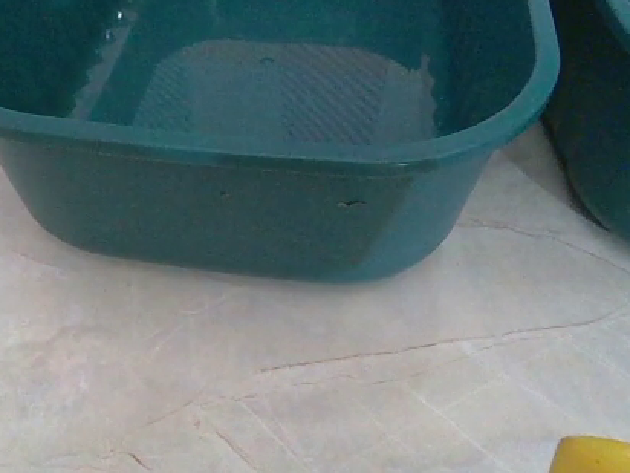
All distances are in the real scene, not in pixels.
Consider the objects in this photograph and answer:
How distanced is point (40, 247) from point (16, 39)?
0.07 metres

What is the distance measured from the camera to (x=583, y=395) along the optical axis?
0.551 ft

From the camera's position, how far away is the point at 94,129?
5.05 inches

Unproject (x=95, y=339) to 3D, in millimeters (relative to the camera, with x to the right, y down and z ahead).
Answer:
(-63, 30, 167)

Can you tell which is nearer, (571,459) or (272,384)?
(571,459)

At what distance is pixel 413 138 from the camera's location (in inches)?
8.85

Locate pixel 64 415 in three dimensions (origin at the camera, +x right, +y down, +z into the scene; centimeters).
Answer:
(-6.6, 4.8, 15.2)

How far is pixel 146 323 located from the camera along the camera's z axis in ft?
0.56

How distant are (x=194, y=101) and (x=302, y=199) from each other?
11.1 cm

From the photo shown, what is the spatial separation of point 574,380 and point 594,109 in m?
0.08

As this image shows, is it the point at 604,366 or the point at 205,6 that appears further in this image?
the point at 205,6

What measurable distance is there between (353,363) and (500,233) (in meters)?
0.07

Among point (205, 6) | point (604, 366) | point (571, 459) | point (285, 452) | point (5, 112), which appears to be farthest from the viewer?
point (205, 6)

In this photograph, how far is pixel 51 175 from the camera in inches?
5.66

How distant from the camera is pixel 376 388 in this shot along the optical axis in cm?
16.5

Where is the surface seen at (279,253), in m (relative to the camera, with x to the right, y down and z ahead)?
(-0.010, 0.005, 0.163)

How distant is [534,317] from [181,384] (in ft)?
0.34

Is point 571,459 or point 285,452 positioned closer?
point 571,459

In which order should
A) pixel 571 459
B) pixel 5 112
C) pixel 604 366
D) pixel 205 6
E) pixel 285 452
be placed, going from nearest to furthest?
pixel 571 459, pixel 5 112, pixel 285 452, pixel 604 366, pixel 205 6

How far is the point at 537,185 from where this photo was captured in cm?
21.8

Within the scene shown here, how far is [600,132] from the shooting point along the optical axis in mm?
187

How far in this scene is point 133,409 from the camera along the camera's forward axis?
0.15 m

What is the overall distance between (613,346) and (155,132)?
0.458ft
